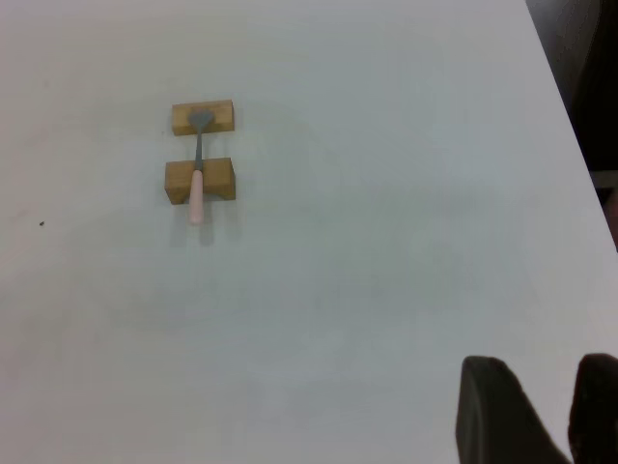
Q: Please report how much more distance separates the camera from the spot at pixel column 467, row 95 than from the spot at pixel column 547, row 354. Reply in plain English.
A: The difference in camera distance, the spot at pixel column 467, row 95 minus the spot at pixel column 547, row 354, is 15.0 centimetres.
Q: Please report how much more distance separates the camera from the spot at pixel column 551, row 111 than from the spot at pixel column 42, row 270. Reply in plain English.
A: The difference in camera distance, the spot at pixel column 551, row 111 minus the spot at pixel column 42, row 270, is 8.5 centimetres.
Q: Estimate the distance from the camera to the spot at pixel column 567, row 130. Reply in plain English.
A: Looking through the camera, the spot at pixel column 567, row 130 is about 60.5 centimetres away.
